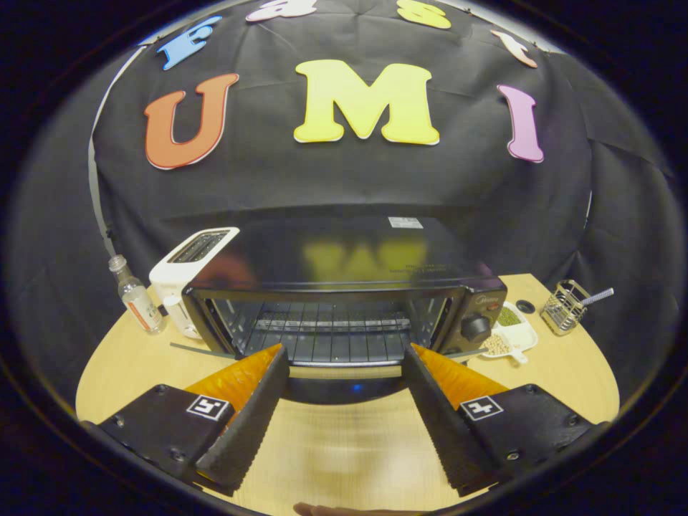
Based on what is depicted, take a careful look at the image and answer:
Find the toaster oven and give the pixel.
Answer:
[343, 251]

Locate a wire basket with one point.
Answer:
[563, 307]

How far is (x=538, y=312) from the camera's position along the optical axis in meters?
0.382

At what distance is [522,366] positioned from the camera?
0.265 meters

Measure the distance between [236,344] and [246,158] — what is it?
1.515ft

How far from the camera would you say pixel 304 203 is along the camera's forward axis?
53.2 cm

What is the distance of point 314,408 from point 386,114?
67.3 cm

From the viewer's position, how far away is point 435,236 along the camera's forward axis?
30.2cm

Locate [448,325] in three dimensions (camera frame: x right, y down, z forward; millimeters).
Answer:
(112, 82, 219)

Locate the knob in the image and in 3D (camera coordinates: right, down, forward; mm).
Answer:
(476, 327), at (138, 83, 202)

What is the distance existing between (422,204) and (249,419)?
581 mm

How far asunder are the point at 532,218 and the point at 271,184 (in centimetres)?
80.0

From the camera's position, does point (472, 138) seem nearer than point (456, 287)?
No

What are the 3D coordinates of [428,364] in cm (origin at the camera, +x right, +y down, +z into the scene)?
(4.9, 7.1, 11.4)

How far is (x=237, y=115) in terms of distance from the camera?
1.337ft

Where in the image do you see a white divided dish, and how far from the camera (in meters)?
[514, 333], 0.324 meters

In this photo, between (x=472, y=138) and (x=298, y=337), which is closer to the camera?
(x=298, y=337)

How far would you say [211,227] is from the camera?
0.530 m

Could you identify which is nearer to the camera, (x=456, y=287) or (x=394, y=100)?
(x=456, y=287)

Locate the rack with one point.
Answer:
[328,337]

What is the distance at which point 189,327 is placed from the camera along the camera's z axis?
316 mm

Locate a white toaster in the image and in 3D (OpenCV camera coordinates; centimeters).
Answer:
(192, 265), at (-23.9, 1.2, 30.6)

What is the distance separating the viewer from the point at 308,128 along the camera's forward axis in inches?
17.68
